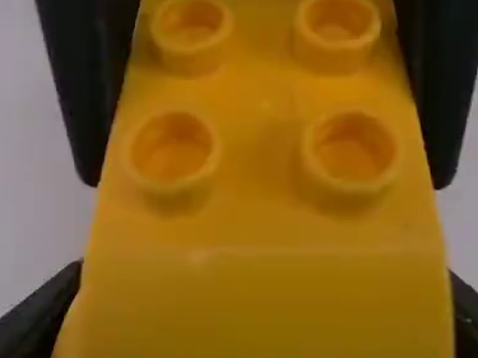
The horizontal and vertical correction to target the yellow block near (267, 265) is 0.1cm to the right and 3.8cm up.
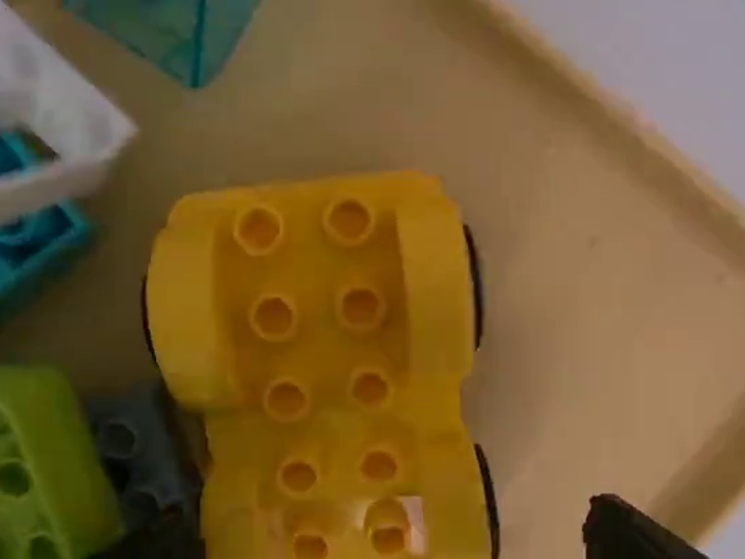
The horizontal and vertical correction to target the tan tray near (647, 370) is 6.3cm to the right and 0.6cm up.
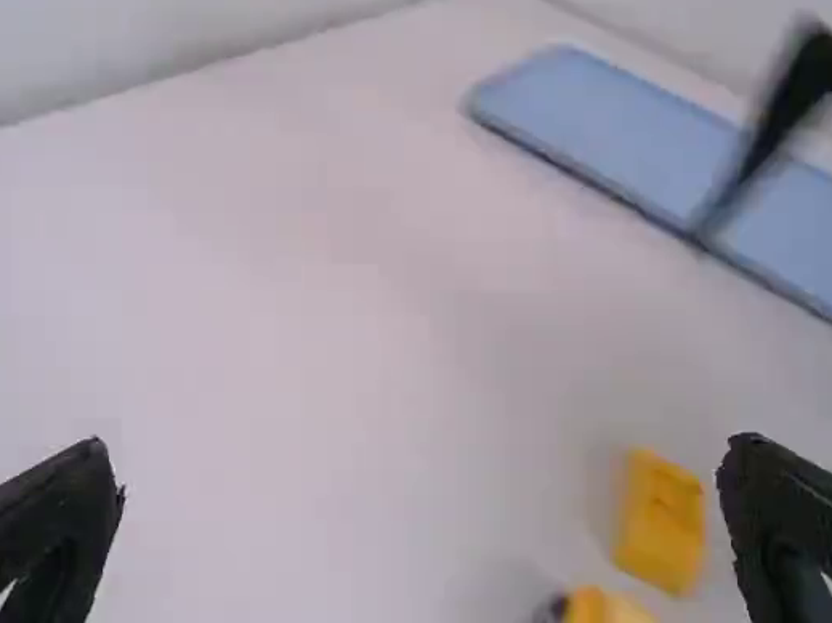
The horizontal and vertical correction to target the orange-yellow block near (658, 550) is 10.3cm to the right and 16.4cm down.
